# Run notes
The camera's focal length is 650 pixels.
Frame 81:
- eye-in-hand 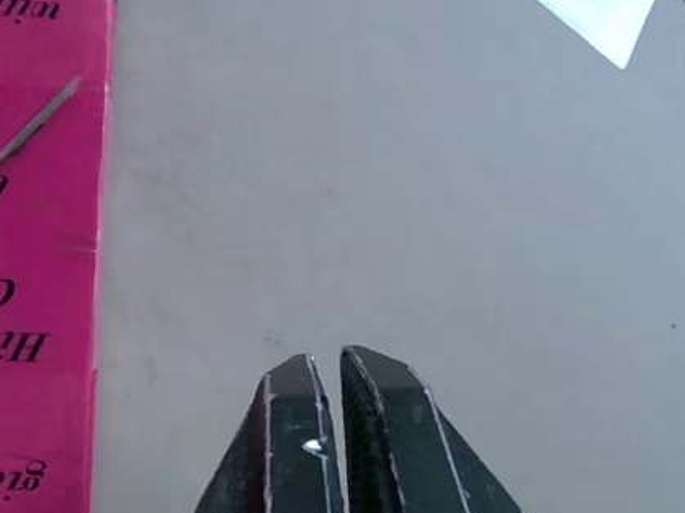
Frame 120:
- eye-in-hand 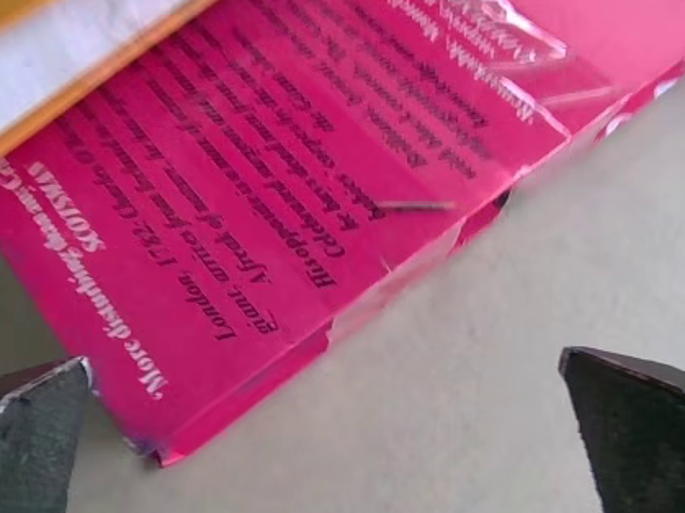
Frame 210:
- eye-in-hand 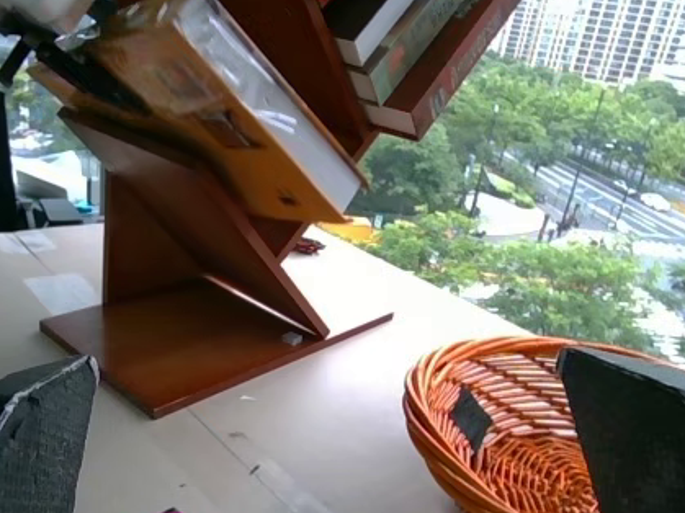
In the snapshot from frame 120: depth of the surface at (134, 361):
147 mm
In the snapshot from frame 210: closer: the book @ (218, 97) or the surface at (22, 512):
the surface at (22, 512)
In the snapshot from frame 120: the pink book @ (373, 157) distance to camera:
173 mm
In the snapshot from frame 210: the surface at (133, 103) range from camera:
395 mm
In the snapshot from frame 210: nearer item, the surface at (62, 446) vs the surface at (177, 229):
the surface at (62, 446)
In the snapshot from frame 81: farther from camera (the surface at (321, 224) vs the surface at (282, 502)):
the surface at (321, 224)
